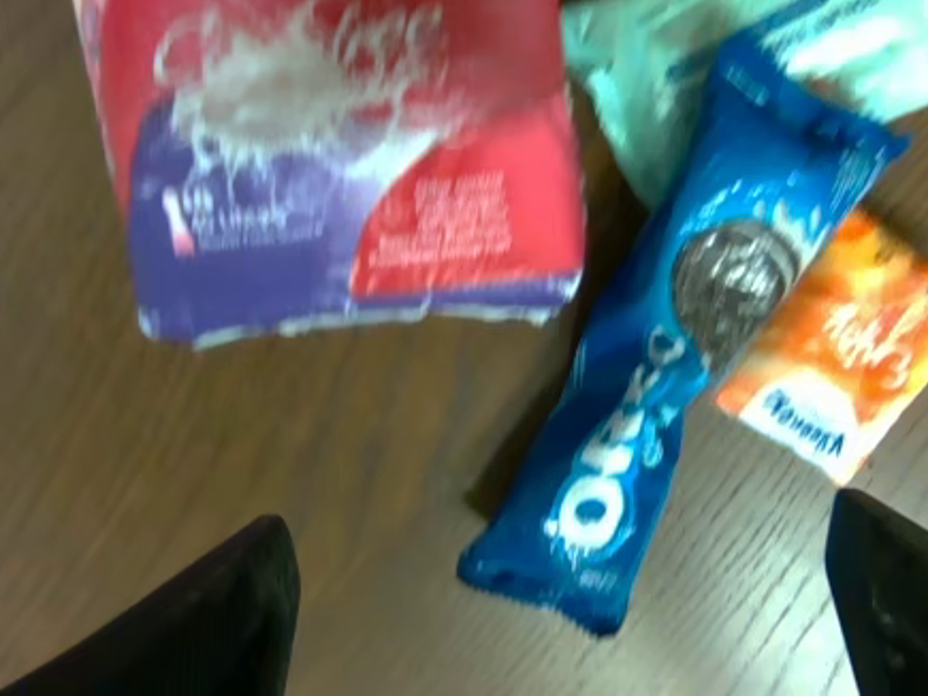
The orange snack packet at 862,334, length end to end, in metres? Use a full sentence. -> The longest visible dimension of the orange snack packet at 862,334 is 0.07m.
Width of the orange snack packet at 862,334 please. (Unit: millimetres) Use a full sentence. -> The real width of the orange snack packet at 862,334 is roughly 48mm.
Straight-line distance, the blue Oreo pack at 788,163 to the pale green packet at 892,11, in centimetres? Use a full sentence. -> Measured in 3D, the distance from the blue Oreo pack at 788,163 to the pale green packet at 892,11 is 5cm.
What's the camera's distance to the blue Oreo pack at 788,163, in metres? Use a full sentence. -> The estimated depth of the blue Oreo pack at 788,163 from the camera is 0.20m.
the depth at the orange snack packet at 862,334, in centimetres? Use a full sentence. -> Relative to the camera, the orange snack packet at 862,334 sits at a depth of 21cm.
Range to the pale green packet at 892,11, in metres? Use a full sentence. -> Along the camera's viewing axis, the pale green packet at 892,11 is 0.19m out.
